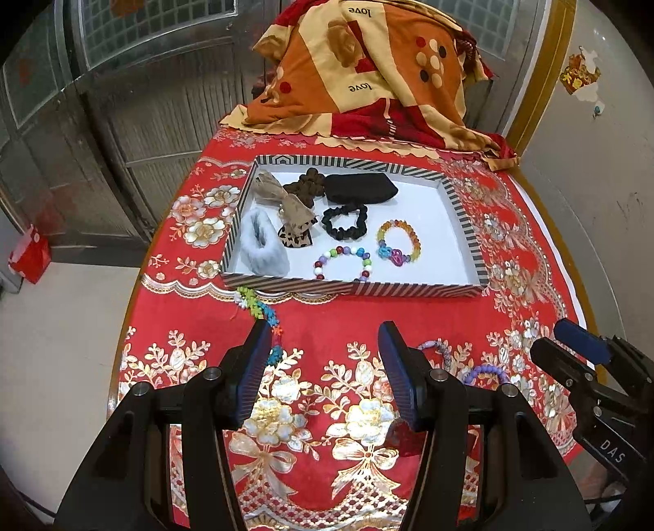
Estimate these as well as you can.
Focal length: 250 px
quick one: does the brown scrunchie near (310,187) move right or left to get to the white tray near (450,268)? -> right
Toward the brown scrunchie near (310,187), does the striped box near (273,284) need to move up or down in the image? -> up
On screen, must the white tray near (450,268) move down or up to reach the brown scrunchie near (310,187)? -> up
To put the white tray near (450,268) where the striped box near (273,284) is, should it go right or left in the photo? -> left
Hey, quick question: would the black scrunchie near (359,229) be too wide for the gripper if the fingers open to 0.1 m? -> no
